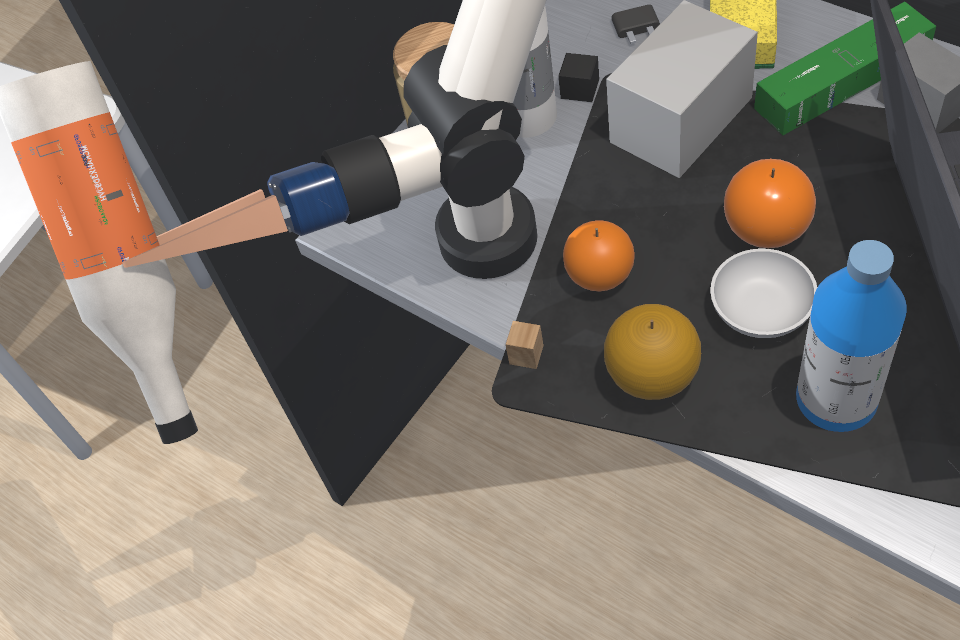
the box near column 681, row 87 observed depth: 1086 mm.
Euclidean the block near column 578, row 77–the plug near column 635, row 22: 115 mm.
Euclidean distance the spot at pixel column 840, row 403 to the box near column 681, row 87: 333 mm.
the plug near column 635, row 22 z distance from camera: 1252 mm.
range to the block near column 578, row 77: 1190 mm.
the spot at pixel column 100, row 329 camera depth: 912 mm.
